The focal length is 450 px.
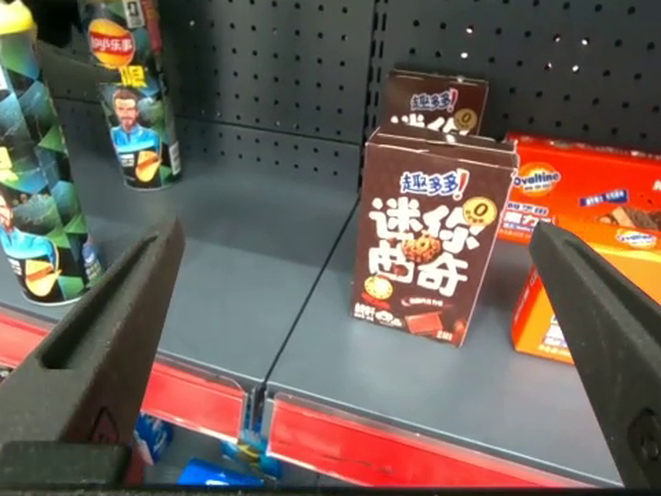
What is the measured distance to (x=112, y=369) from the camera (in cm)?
7.9

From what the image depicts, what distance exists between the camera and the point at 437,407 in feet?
0.97

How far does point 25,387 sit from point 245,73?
0.47m

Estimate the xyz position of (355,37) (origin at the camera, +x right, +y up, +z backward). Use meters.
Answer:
(0.024, 0.202, -0.430)

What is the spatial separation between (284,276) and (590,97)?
0.32 meters

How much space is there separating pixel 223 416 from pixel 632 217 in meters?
0.39

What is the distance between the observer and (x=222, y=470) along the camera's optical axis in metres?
0.56

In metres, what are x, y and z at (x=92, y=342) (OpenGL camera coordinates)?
(-0.043, -0.017, -0.081)

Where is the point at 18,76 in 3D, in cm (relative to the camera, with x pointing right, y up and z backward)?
(-18.7, 10.3, -26.7)

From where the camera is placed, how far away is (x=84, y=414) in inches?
2.72

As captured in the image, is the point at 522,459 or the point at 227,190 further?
the point at 227,190

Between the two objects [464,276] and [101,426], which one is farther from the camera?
[464,276]

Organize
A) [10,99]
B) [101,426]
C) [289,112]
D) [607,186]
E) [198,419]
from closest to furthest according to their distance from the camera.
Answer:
[101,426] → [10,99] → [198,419] → [607,186] → [289,112]

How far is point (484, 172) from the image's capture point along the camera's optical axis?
0.26 meters

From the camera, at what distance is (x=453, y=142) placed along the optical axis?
0.28 meters

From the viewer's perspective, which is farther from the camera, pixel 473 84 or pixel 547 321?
pixel 473 84

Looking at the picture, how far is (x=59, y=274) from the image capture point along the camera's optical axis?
0.35m

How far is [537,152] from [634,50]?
107 millimetres

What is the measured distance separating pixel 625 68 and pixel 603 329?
1.270ft

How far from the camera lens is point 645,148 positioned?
1.330ft

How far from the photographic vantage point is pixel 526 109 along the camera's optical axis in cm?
42.0

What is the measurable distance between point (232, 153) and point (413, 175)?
12.62 inches

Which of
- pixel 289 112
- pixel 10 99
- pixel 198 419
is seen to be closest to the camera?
pixel 10 99
